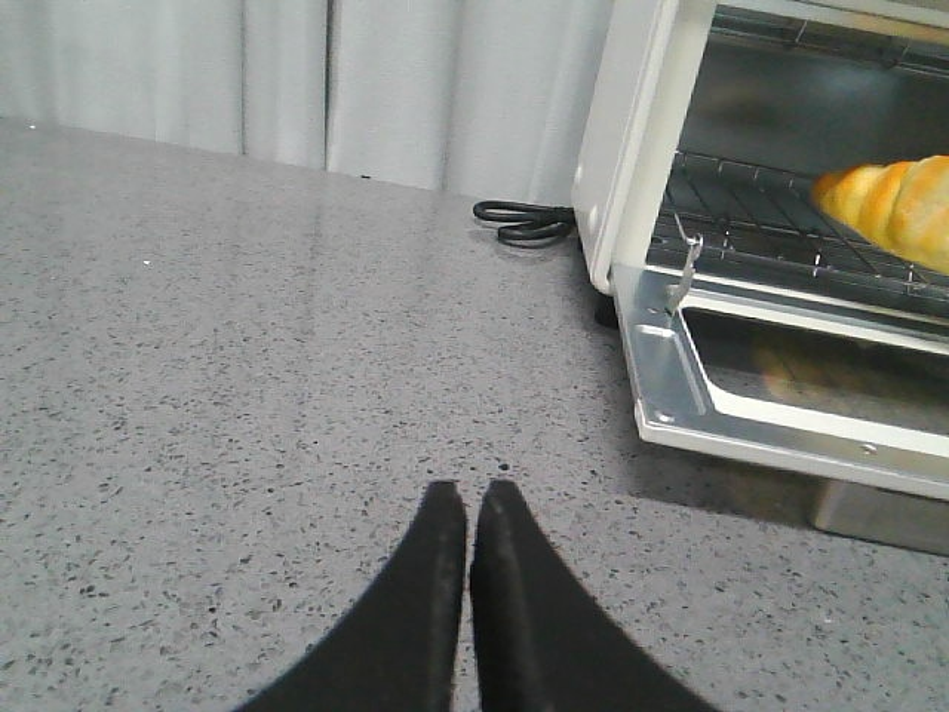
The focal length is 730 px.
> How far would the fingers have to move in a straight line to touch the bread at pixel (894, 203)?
340 millimeters.
